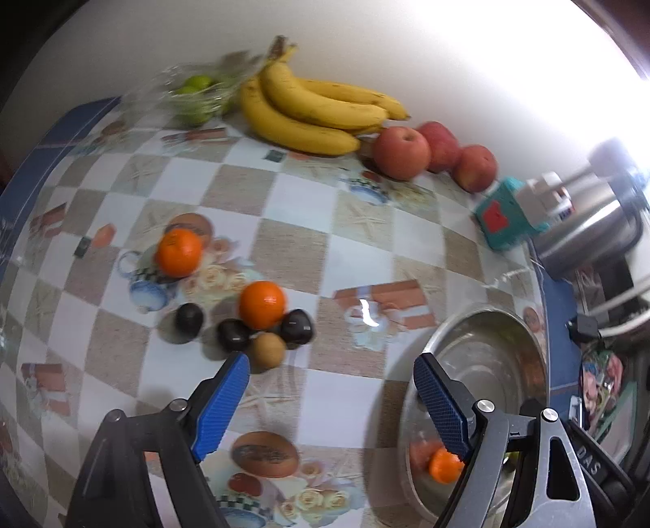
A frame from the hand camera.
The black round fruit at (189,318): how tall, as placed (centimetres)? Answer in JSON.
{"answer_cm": 2.3}
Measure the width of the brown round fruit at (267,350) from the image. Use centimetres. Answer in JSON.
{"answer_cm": 2.4}
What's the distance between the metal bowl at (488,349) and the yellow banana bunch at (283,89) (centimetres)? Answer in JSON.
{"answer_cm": 37.5}
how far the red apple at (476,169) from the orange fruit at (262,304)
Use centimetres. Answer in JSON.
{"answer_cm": 34.7}
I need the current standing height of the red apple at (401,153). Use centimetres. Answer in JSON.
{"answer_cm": 5.4}
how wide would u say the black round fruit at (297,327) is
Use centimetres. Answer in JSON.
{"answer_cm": 2.5}
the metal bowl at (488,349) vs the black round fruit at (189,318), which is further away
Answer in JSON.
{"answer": "metal bowl"}
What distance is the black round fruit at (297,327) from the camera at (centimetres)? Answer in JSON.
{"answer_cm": 17.7}
